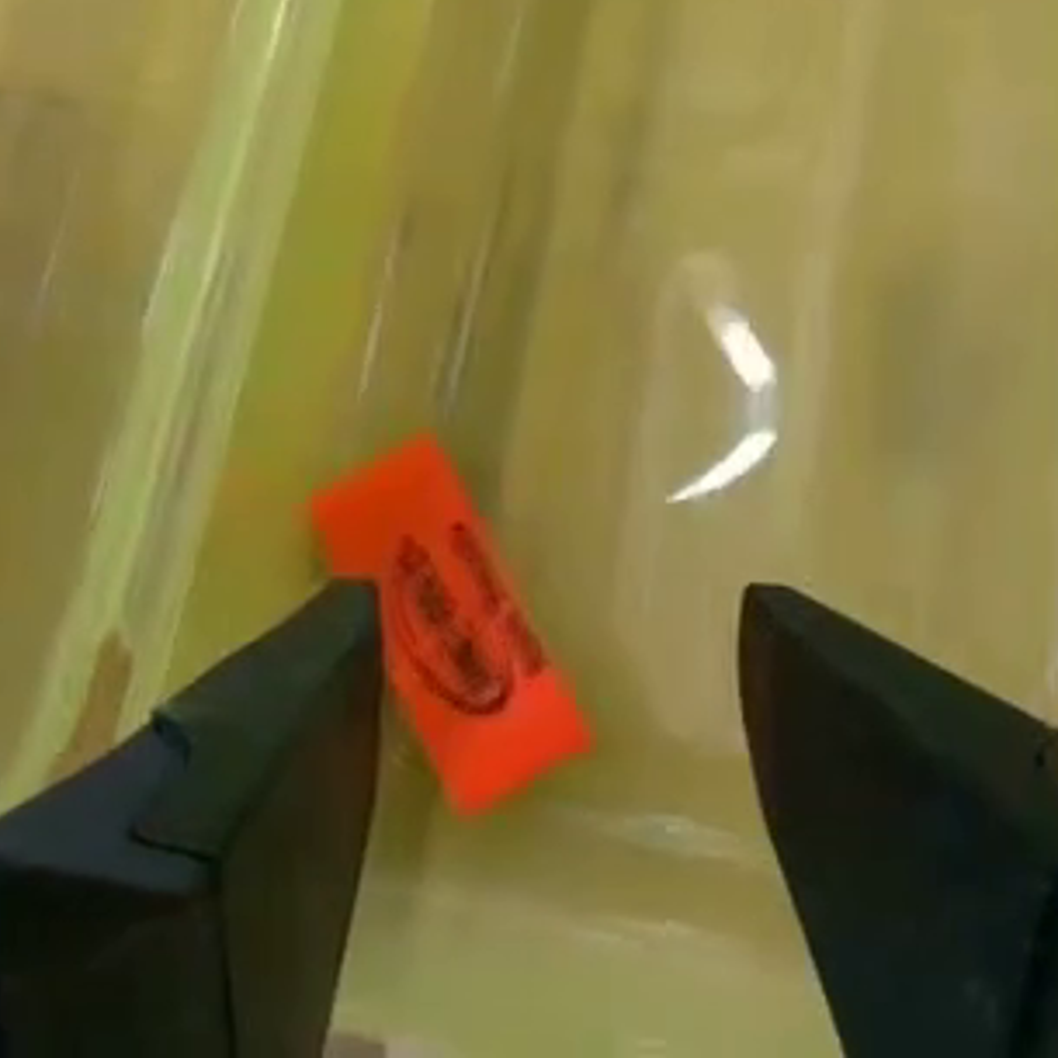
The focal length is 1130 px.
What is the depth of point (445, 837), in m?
0.156
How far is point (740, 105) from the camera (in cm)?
18.8
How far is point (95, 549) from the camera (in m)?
0.156
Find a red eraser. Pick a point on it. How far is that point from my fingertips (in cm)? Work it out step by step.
Where the fingertips would meet: at (585, 640), depth: about 11.0 cm
Red eraser: at (456, 626), depth: about 15.6 cm
Forward = object depth - fingertip depth = 15.6 - 11.0 = 4.6 cm
Right of the fingertips: about -1.4 cm
Down from the fingertips: about 0.6 cm
Total distance = sqrt(forward^2 + right^2 + down^2) = sqrt(4.6^2 + (-1.4)^2 + 0.6^2) = 4.8 cm
